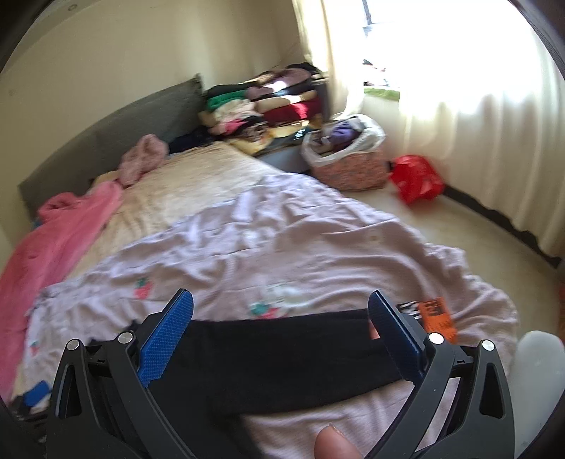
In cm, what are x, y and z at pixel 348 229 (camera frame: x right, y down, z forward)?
(13.2, -0.5, 40.8)

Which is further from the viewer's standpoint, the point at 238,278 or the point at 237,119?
the point at 237,119

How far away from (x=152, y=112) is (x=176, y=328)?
203.4 cm

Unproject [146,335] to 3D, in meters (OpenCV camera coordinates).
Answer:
(-0.055, 0.042, 0.069)

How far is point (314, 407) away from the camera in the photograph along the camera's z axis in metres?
0.18

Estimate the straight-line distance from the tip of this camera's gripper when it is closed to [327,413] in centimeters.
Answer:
18.4

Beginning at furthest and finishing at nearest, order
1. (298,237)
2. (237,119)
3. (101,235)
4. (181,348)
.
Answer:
(237,119) → (101,235) → (298,237) → (181,348)

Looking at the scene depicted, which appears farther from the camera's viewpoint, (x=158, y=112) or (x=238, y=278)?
(x=158, y=112)

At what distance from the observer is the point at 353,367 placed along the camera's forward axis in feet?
0.71

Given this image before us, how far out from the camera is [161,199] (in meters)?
0.83

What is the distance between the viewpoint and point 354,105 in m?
1.36

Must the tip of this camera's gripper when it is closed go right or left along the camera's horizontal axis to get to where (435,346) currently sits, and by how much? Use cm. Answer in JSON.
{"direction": "right", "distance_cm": 5.5}

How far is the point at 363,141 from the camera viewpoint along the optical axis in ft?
4.01

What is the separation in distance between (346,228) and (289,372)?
283 millimetres

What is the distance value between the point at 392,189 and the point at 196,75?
77.01 inches

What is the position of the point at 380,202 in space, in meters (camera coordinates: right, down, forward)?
(0.625, -0.182, 1.259)

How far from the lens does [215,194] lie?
2.401ft

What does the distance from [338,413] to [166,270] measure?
40.3cm

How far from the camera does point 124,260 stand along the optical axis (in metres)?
0.48

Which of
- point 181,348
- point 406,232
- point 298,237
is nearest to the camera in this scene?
point 181,348

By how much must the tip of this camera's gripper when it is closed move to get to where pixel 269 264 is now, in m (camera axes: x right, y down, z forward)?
(-0.021, 0.022, 0.257)

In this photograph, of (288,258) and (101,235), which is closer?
(288,258)

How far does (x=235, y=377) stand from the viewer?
9.10 inches

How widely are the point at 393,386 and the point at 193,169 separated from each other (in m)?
1.17

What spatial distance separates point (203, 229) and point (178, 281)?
0.18m

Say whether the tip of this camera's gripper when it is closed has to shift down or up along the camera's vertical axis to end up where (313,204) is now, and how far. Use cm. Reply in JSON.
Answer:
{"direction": "up", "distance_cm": 10.0}

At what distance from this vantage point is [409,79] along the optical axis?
967 millimetres
